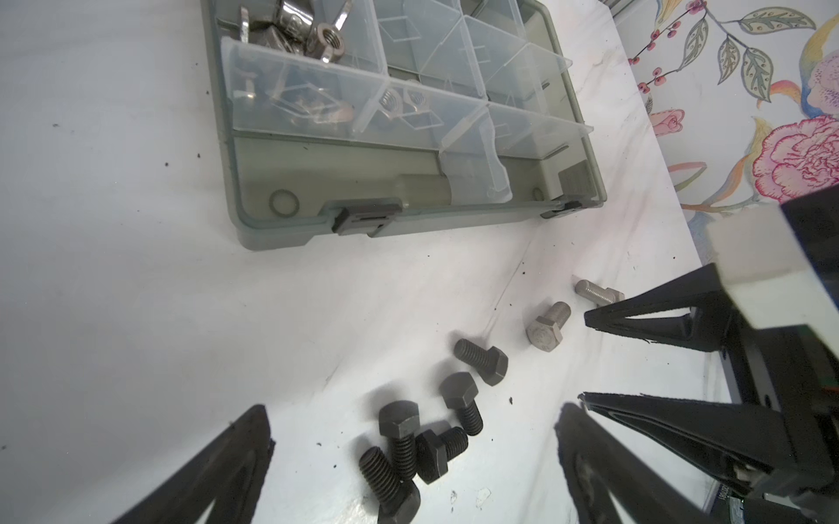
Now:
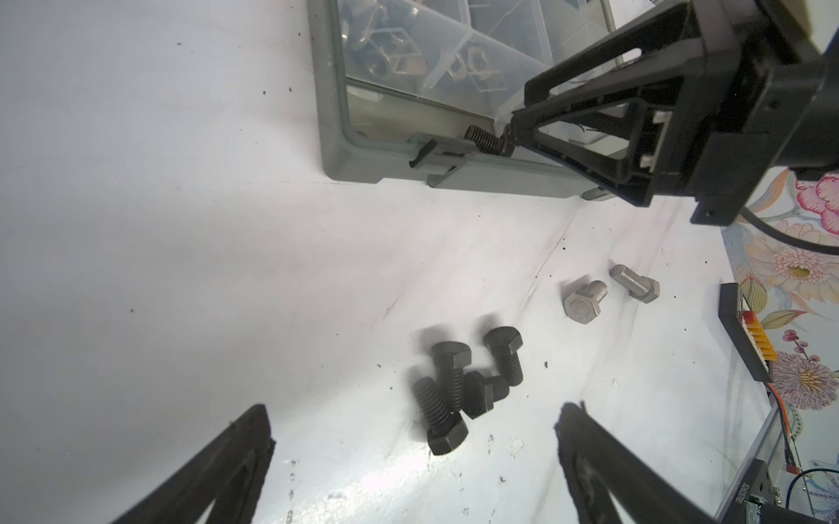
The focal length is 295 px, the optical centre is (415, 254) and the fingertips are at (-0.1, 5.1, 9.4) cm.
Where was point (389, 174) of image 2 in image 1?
[318, 234]
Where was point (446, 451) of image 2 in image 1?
out of view
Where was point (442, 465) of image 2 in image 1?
out of view
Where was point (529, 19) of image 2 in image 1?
[463, 48]
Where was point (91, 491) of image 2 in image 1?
out of view
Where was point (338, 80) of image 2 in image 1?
[231, 159]
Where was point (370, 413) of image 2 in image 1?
[311, 499]
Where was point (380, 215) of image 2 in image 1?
[312, 277]
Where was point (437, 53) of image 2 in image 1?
[362, 100]
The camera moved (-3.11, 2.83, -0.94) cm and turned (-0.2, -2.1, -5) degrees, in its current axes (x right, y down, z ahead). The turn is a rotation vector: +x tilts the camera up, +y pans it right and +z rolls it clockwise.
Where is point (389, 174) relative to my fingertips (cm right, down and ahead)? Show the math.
Same point in image 1: (318, 234)
Lens distortion: small
Corrected for the turn = (318, 234) rotated by (0.2, 2.1, 5) degrees = (332, 225)
Disparity in x = 332 - 389 = -57 px
Pixels from centre = 332 - 415 = -83 px
Depth = (focal length * move right - pixels from centre * move ahead) / disparity = (295 * (-3.11) - (-83) * (-0.94)) / (-57) = (-917.45 - 78.02) / (-57) = -995.47 / (-57) = 17.5 cm
Right of the camera ~ -1.5 cm
Down from the camera ~ -4.4 cm
Offset = (right, down, depth) - fingertips = (-1.5, -4.4, 17.5) - (-0.1, 5.1, 9.4) = (-1.4, -9.5, 8.1) cm
Is that point where the fingertips would close? no
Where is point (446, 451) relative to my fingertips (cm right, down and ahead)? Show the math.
Same point in image 1: out of view, so can't triangulate
Depth by eye ~ 15.2 cm
Right of the camera ~ 1.6 cm
Down from the camera ~ 9.5 cm
Offset = (right, down, depth) - fingertips = (1.6, 9.5, 15.2) - (-0.1, 5.1, 9.4) = (1.7, 4.4, 5.8) cm
Is that point where the fingertips would close? no
